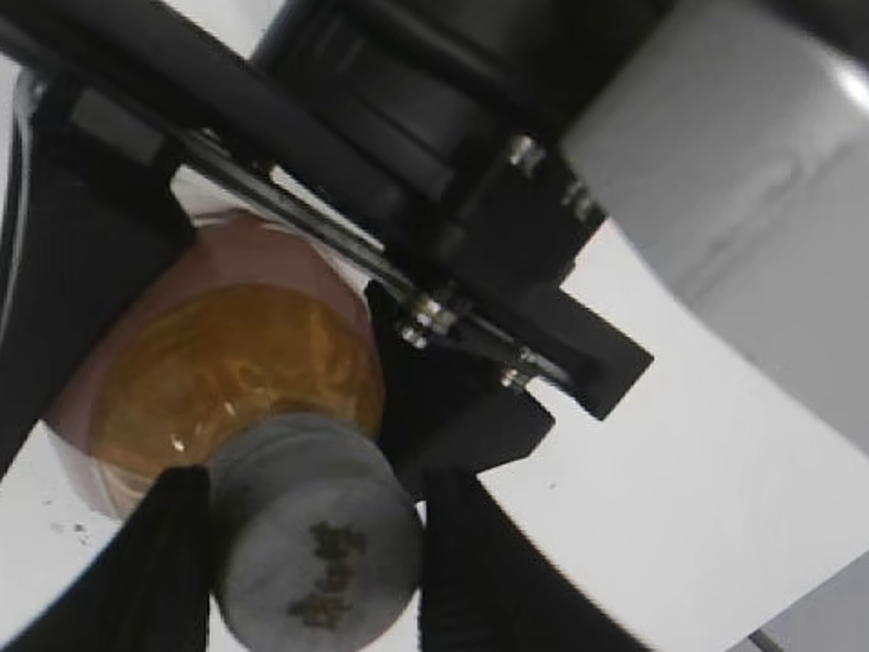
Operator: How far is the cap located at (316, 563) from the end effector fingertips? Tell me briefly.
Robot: My estimate: 0.013m.
